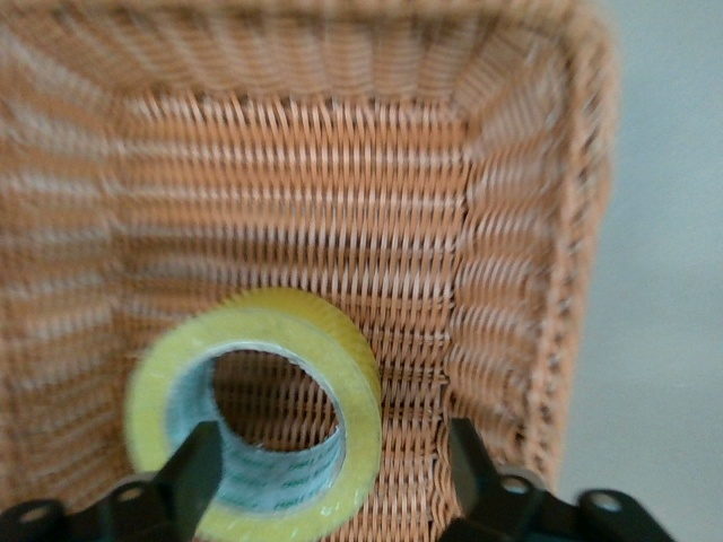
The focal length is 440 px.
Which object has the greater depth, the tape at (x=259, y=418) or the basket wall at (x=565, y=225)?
The tape.
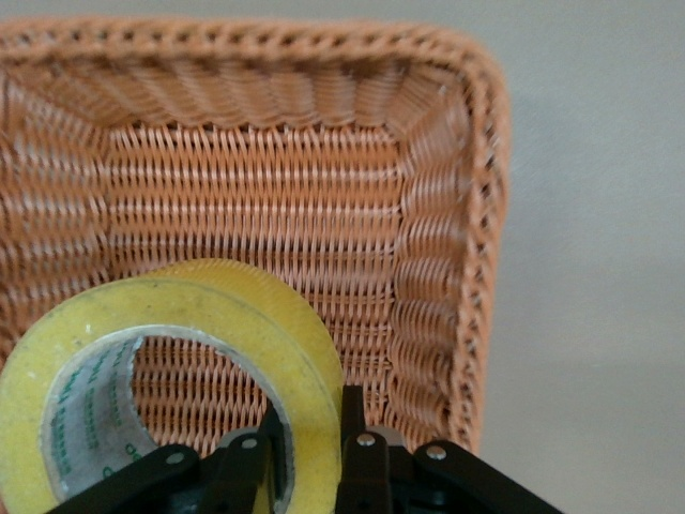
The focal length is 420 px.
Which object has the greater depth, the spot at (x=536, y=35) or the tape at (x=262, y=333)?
The spot at (x=536, y=35).
